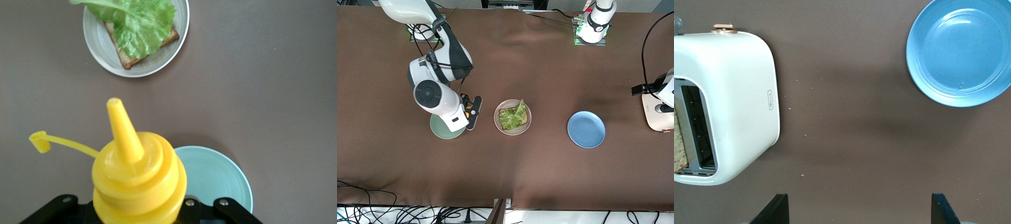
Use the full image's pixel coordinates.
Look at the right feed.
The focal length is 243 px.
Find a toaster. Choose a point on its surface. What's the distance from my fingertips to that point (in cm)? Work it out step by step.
Where the fingertips would meet: pixel (860, 198), depth ≈ 16.4 cm
Toaster: pixel (728, 106), depth ≈ 33.5 cm
Forward = object depth - fingertip depth = 33.5 - 16.4 = 17.1 cm
Right of the fingertips ≈ -19.6 cm
Down from the fingertips ≈ -6.3 cm
Straight-line distance = sqrt(forward^2 + right^2 + down^2) = sqrt(17.1^2 + (-19.6)^2 + (-6.3)^2) = 26.8 cm
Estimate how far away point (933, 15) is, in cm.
40.3
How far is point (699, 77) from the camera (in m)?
0.310
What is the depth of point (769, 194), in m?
0.570
